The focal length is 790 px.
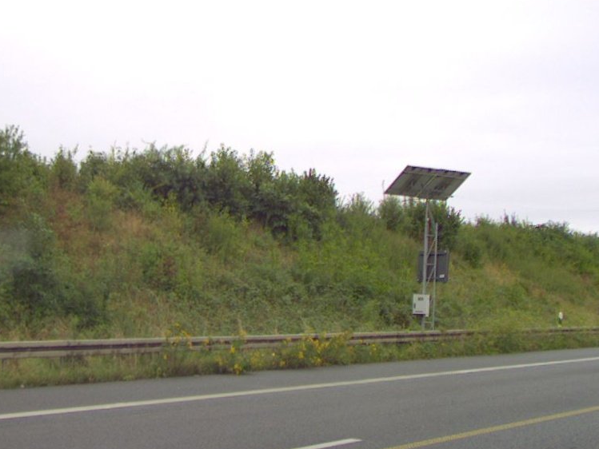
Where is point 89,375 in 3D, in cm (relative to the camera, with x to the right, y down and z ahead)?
(-390, 270, 1440)

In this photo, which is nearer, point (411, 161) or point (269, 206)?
point (411, 161)

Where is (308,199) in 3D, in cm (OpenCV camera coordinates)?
(30, -107, 3658)

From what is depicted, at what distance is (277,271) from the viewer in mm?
28629

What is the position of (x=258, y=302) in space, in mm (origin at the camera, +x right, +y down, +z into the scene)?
(-1342, 2444, 26214)

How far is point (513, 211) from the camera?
207 feet

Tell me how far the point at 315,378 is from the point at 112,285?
6325 mm

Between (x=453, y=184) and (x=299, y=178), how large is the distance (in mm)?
6655

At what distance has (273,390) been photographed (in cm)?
1355

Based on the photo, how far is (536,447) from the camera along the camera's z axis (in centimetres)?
883

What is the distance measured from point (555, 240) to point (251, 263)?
3710 cm

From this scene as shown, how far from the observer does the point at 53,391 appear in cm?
1242

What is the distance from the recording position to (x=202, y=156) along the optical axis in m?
31.8

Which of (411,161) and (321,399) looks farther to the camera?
(411,161)

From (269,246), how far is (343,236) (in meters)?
5.38

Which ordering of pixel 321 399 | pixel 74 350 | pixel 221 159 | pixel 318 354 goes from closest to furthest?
pixel 321 399, pixel 74 350, pixel 318 354, pixel 221 159

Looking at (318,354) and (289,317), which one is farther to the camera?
(289,317)

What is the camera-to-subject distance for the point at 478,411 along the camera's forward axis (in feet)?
38.5

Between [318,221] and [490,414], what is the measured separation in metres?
25.7

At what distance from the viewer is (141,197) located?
93.7ft

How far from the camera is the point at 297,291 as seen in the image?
91.8 feet

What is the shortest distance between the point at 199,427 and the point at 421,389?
6221mm

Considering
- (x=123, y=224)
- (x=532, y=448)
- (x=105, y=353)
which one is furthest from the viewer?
(x=123, y=224)
